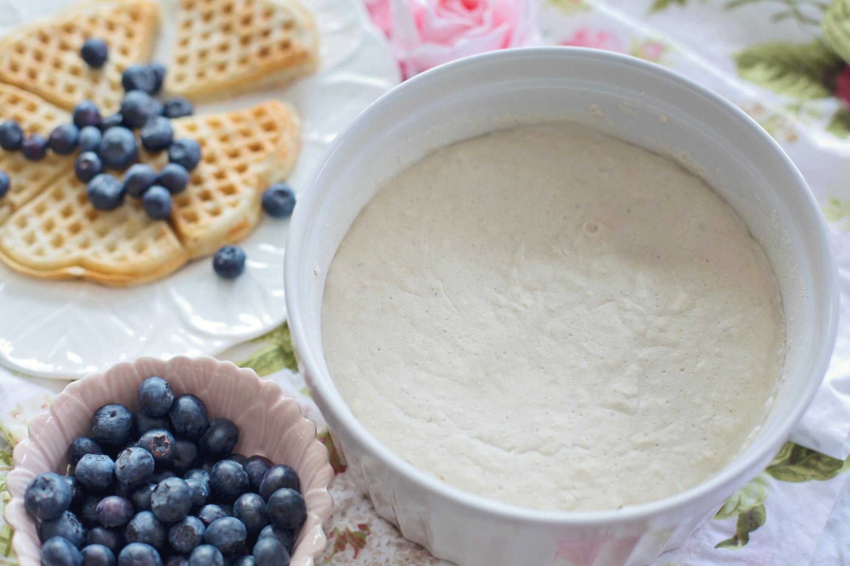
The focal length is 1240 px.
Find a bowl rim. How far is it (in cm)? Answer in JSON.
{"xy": [505, 509], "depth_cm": 43.3}
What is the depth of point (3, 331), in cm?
56.2
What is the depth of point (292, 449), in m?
0.51
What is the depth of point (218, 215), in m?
0.60
